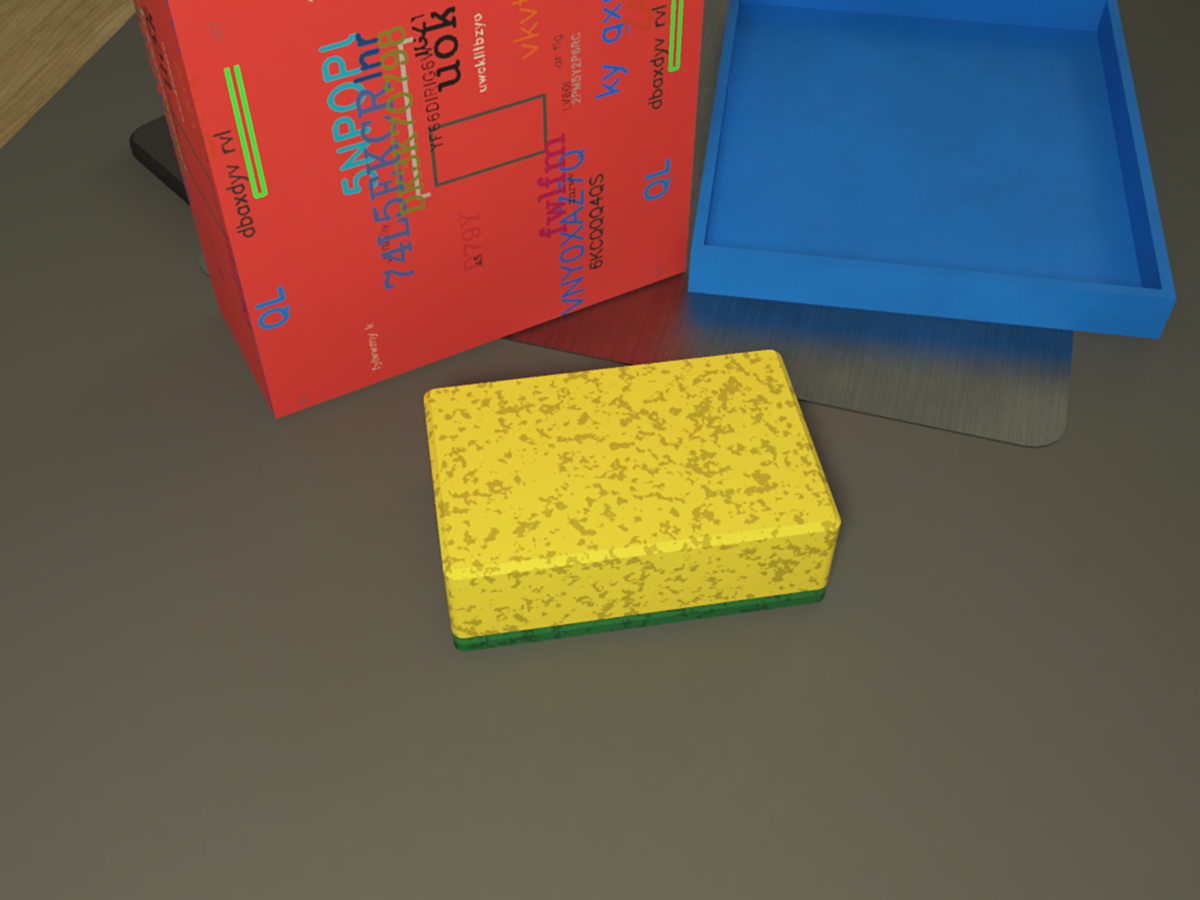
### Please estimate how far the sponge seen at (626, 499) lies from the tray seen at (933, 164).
approx. 23.7 cm

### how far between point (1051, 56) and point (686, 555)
approx. 34.0 cm

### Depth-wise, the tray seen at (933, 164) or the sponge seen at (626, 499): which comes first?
the sponge

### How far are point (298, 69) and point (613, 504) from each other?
approx. 14.5 cm

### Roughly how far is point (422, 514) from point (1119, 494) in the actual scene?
approx. 22.0 cm

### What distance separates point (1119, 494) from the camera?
approx. 43.0 cm

